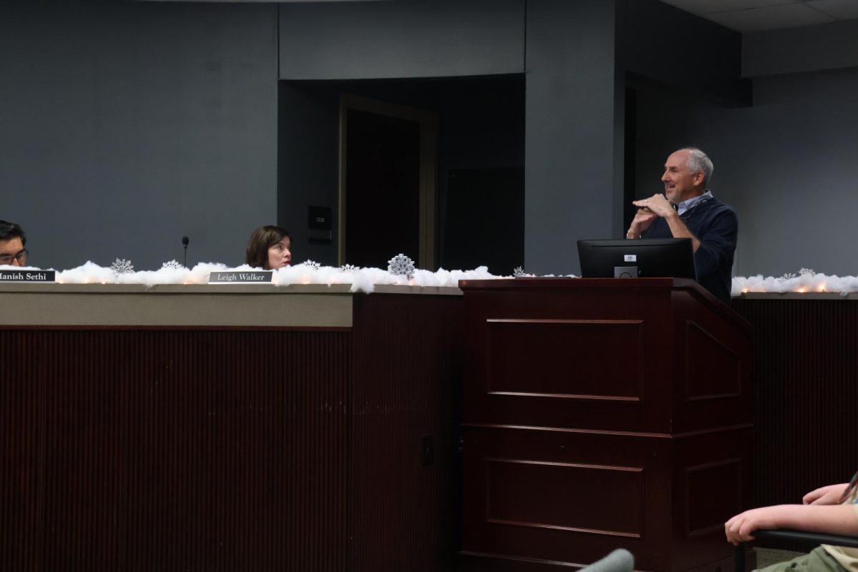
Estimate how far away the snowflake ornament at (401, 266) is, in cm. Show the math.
Edge pixels: (387, 266), (415, 267)
Physical span ≈ 9.8 cm
Span in the image = √((415 - 387)² + (267 - 266)²) = 28 px
Focal length ≈ 2000 px
Distance = focal length × physical span / span in the image = 2000 × 9.8 / 28 = 700.0 cm
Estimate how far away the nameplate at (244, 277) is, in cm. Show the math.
Edge pixels: (209, 277), (272, 276)
Physical span ≈ 20.9 cm
Span in the image = √((272 - 209)² + (277 - 276)²) = 63 px
Distance = focal length × physical span / span in the image = 2000 × 20.9 / 63 = 663.5 cm
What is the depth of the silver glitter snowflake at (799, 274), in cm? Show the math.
Edge pixels: (776, 278), (816, 273)
Physical span ≈ 17.9 cm
Span in the image = √((816 - 776)² + (278 - 273)²) = 40 px
Distance = focal length × physical span / span in the image = 2000 × 17.9 / 40 = 895.0 cm
